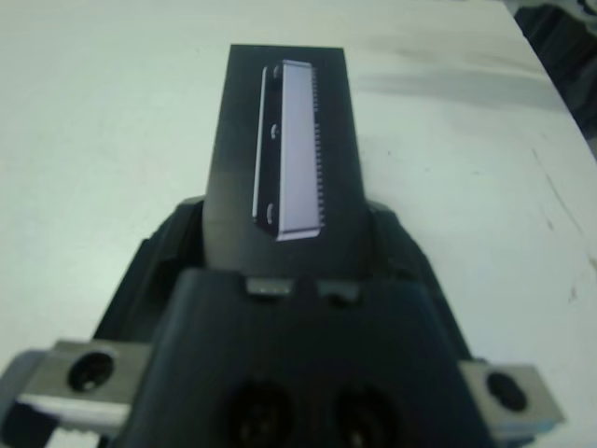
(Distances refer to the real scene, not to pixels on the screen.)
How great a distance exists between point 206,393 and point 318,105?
0.364 feet

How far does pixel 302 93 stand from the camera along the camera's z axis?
0.120 meters

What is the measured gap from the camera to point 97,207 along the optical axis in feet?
0.622

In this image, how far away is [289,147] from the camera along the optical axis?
106 mm

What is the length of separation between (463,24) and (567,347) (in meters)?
0.375

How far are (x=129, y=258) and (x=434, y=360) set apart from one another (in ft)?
0.566

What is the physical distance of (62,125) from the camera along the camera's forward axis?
0.767ft

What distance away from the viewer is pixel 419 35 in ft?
1.043

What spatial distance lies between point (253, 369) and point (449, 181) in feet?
0.697

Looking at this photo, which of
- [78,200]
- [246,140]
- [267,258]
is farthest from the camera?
[78,200]

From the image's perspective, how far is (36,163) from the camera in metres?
0.211

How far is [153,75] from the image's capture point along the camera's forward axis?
27.4 centimetres

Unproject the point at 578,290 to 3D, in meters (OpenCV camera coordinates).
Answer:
(0.177, 0.039, 0.158)

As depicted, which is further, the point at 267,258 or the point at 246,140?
the point at 246,140

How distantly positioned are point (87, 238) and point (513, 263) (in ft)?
0.881

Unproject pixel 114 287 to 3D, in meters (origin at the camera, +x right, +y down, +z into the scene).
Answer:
(-0.098, 0.036, 0.161)

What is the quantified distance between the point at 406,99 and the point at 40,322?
0.319 metres

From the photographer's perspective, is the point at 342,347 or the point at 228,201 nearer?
the point at 342,347

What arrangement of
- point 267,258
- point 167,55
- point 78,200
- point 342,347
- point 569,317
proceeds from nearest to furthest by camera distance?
1. point 342,347
2. point 267,258
3. point 569,317
4. point 78,200
5. point 167,55

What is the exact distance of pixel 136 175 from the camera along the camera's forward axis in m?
0.205

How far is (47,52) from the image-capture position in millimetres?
300

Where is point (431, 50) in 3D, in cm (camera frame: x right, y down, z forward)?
(16.4, -19.1, 30.0)
